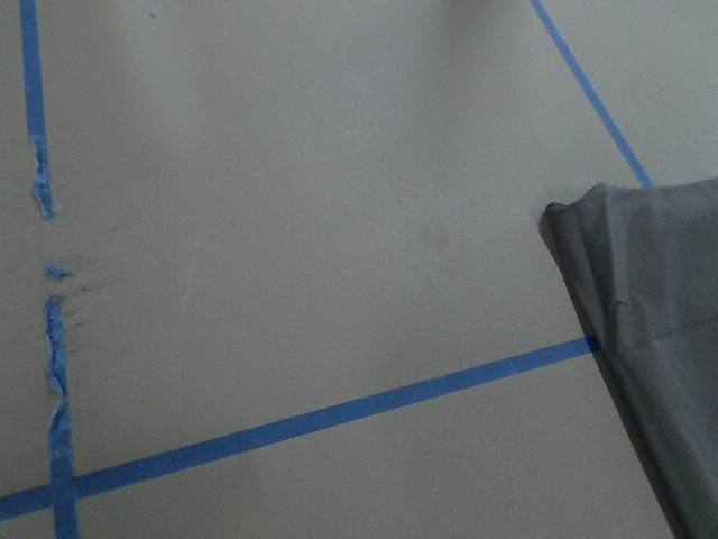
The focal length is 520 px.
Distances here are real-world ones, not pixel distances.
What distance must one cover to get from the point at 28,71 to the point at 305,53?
0.590 feet

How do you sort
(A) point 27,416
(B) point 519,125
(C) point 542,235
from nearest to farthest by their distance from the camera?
(A) point 27,416 < (C) point 542,235 < (B) point 519,125

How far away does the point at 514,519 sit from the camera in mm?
266

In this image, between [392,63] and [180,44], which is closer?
[180,44]

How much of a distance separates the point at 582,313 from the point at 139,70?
0.326 meters

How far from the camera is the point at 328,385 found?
278 mm

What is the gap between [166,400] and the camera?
25.9 centimetres

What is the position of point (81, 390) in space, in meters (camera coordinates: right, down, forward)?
(-0.136, 0.057, 0.254)

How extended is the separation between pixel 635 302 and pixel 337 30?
28.6 centimetres

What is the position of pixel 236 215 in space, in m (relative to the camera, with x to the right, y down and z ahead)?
(-0.073, -0.034, 0.311)

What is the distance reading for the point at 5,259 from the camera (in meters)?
0.274

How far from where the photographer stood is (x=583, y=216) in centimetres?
35.5

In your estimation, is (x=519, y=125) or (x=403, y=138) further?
(x=519, y=125)

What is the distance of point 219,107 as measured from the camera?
1.124 feet

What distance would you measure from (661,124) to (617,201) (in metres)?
0.103

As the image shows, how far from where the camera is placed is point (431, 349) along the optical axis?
297 millimetres

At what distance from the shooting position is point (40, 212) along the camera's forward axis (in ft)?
0.946

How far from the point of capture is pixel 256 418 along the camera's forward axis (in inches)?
10.38

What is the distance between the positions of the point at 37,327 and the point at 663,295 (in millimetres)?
372

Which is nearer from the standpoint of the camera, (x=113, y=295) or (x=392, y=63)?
(x=113, y=295)

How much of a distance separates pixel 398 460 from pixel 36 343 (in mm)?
191

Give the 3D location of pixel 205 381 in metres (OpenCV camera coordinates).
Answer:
(-0.078, 0.055, 0.267)

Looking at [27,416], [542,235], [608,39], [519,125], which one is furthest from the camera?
[608,39]
